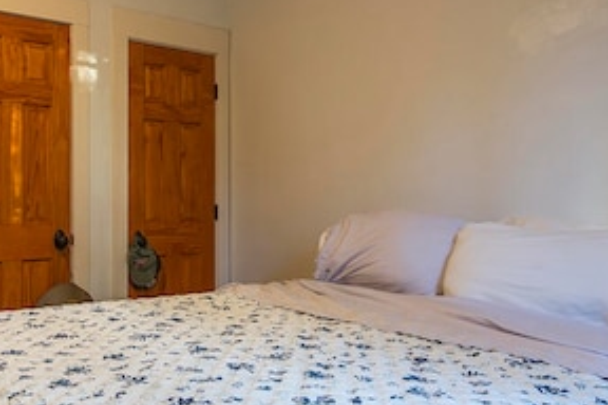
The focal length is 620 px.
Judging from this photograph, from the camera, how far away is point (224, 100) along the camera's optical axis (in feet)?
12.5

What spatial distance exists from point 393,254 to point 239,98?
5.90 feet

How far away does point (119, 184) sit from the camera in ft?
10.8

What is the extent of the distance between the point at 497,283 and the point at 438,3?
52.3 inches

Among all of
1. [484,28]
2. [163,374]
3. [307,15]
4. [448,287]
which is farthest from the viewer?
[307,15]

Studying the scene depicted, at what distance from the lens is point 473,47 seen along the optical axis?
2.68m

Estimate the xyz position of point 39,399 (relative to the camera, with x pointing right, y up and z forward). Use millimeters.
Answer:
(-504, -374, 1118)

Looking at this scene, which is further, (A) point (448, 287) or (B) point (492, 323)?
(A) point (448, 287)

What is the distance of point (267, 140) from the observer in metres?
3.62

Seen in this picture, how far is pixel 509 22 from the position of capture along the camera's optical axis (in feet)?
8.42

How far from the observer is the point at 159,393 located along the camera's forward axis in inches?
46.1

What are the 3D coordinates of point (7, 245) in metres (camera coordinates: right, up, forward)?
(-1.47, -0.21, 2.88)

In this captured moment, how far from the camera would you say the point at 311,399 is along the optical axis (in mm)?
1169

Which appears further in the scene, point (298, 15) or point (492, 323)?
point (298, 15)

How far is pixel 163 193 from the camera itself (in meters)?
3.52

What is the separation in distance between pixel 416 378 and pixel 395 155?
175cm

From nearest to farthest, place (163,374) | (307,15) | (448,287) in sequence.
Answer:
1. (163,374)
2. (448,287)
3. (307,15)

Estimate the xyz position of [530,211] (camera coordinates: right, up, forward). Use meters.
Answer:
(0.85, -0.03, 2.51)

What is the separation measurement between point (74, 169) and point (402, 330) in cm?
205

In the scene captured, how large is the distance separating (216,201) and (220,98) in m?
0.65

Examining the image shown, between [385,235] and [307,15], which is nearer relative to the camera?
[385,235]

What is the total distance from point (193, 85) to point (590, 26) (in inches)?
84.7

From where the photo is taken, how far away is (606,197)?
2.31m
